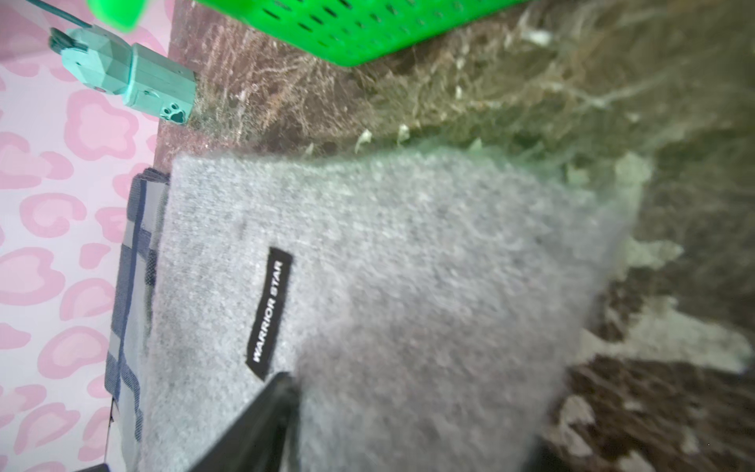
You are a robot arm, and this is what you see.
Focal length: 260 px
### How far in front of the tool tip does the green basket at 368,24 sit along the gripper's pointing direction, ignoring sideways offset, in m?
0.063 m

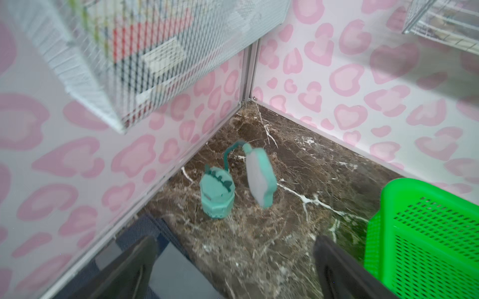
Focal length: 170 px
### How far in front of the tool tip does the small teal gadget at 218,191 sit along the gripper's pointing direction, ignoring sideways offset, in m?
0.140 m

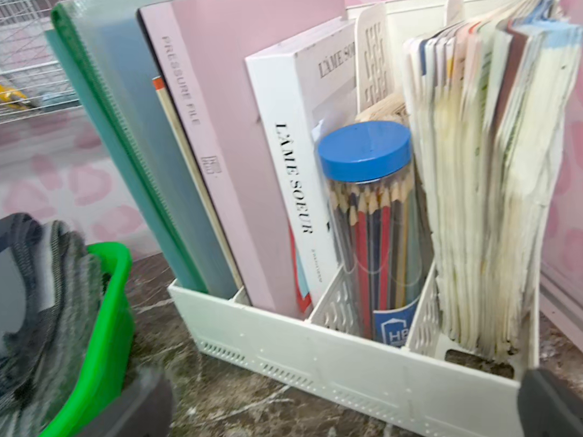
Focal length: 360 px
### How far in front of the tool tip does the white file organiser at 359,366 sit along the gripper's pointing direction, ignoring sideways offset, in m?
0.129 m

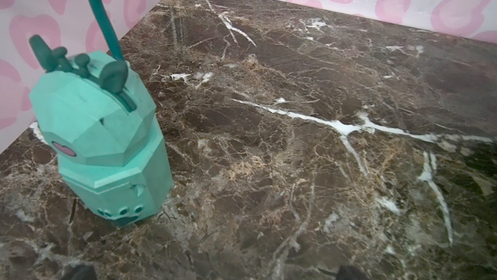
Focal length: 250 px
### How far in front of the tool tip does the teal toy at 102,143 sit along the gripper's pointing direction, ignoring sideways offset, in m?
0.038 m

